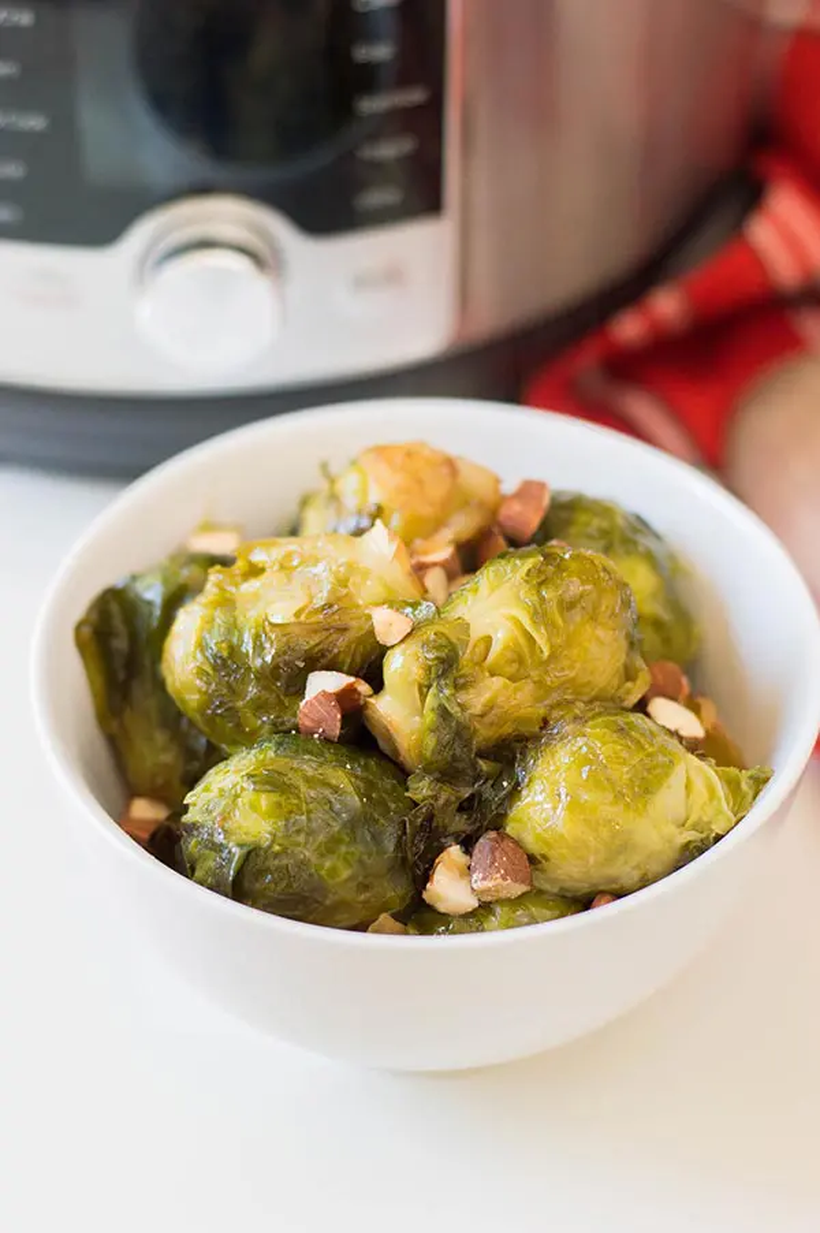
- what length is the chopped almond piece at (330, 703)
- ~11 mm.
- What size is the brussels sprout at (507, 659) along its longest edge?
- ~42 mm.
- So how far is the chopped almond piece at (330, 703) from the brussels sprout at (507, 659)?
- ~26 mm.
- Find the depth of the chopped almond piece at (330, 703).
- ~302 mm.
